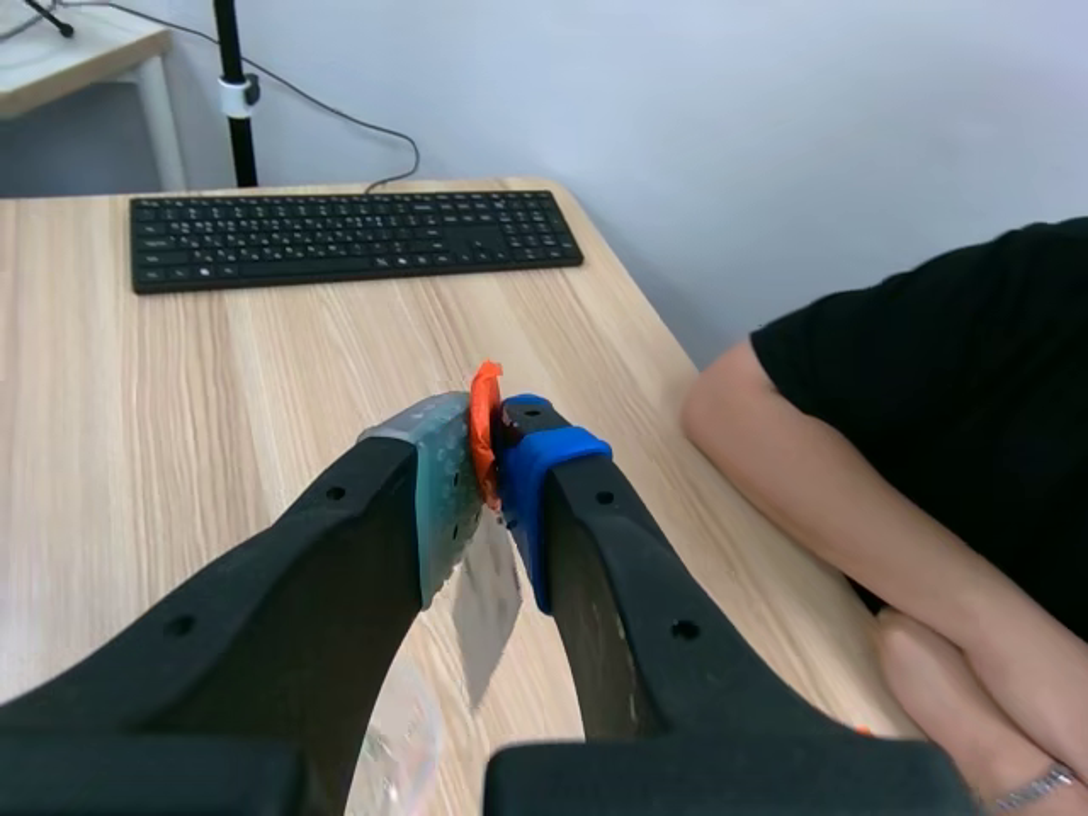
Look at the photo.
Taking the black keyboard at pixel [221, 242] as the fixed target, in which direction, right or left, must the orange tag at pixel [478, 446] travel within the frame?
left
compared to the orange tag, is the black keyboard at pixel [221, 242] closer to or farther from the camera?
farther
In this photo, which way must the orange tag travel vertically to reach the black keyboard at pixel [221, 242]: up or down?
up
